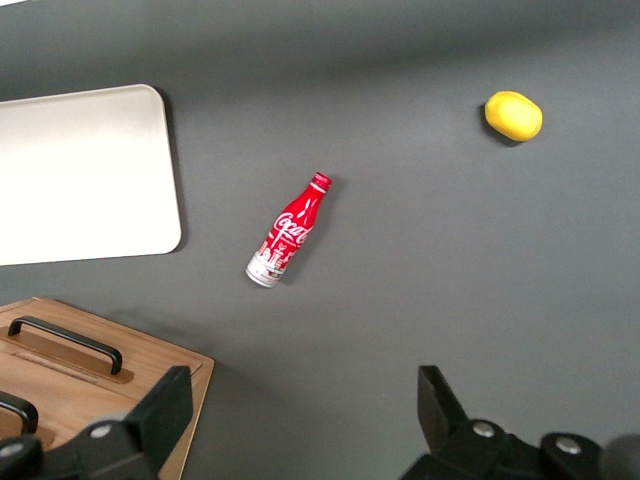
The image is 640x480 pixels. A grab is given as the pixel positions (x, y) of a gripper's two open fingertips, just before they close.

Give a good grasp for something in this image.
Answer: [[273, 216], [311, 241]]

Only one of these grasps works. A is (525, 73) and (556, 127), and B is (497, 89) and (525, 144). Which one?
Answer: B

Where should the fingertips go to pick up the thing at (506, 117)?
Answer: [[493, 138], [527, 96]]

